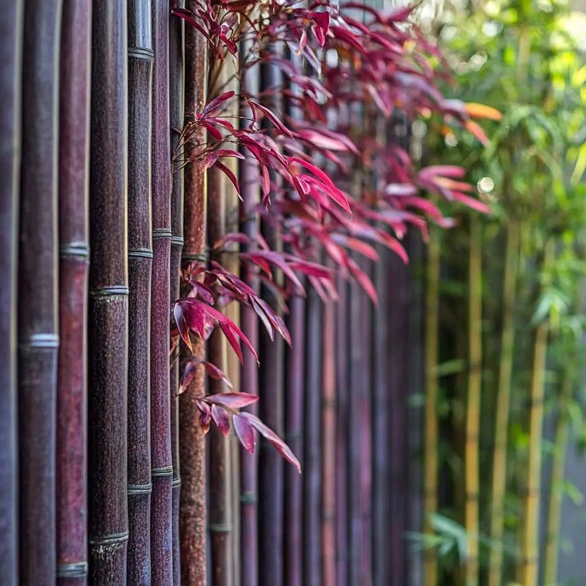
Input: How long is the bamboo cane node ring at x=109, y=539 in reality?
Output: About 0.04 m
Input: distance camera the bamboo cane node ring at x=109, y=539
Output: About 1.21 m
